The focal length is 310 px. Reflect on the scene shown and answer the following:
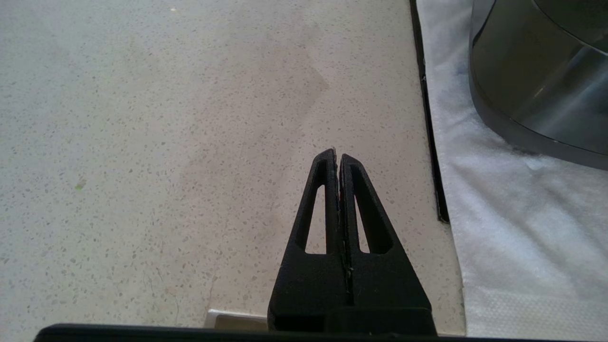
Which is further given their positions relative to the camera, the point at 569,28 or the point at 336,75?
the point at 336,75

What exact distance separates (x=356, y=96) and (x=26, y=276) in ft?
1.260

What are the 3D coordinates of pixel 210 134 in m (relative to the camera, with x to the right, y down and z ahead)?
(-0.108, -0.045, 0.354)

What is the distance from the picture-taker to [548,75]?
0.249m

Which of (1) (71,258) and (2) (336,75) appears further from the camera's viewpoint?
(2) (336,75)

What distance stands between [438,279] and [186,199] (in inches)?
9.99

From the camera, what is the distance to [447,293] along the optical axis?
27.8cm

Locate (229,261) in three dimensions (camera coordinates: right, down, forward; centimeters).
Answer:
(-6.9, 8.0, 28.4)

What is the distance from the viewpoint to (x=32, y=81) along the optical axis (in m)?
0.387

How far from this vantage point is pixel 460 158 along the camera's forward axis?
0.341 metres

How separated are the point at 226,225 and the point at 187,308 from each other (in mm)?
79

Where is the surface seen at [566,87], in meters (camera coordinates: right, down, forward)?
(0.208, -0.069, 0.245)

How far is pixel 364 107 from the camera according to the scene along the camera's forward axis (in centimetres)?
38.5

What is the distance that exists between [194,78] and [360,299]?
1.287ft

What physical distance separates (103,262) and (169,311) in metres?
0.079

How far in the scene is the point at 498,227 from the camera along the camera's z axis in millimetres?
304

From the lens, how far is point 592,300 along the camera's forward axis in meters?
0.274

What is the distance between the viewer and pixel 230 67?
41.0cm

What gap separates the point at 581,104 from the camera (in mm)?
249

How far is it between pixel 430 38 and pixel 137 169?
0.406m

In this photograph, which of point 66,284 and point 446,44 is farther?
point 446,44
